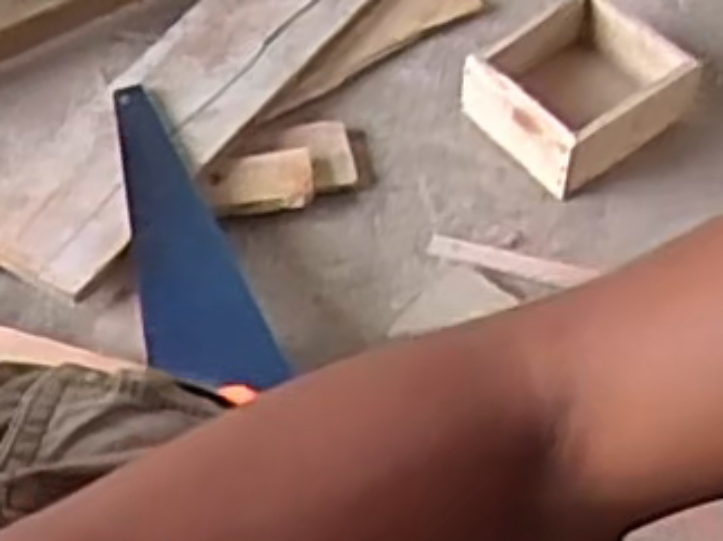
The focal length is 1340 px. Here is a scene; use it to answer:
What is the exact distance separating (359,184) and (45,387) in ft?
2.134

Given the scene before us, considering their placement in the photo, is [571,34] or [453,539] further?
[571,34]

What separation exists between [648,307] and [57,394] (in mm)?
190

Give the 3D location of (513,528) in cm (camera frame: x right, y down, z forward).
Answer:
(4.0, 6.9, 37.0)

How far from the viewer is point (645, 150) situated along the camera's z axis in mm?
1077

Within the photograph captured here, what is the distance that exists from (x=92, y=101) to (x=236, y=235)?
179mm

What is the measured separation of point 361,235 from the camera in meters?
1.043

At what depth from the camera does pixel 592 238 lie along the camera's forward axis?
104.1cm

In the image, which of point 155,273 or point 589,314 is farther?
point 155,273

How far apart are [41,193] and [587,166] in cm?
42.8

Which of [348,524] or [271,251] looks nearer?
[348,524]

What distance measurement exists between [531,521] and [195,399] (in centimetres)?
13.6

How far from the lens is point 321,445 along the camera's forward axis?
0.363 metres

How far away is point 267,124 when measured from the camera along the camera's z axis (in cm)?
107.2

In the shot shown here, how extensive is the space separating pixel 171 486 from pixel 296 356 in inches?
25.22

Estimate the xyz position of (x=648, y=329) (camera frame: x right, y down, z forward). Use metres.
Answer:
(0.074, 0.015, 0.361)

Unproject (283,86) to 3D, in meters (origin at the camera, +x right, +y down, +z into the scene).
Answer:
(-0.063, -0.149, 1.082)

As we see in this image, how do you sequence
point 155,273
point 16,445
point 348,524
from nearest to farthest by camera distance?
point 348,524 < point 16,445 < point 155,273

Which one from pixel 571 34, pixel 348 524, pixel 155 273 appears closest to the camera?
pixel 348 524

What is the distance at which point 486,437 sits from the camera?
1.199 ft

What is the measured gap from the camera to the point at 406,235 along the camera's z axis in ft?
3.422

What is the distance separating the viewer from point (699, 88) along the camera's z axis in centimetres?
107.4

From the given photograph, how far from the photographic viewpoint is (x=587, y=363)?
0.366m
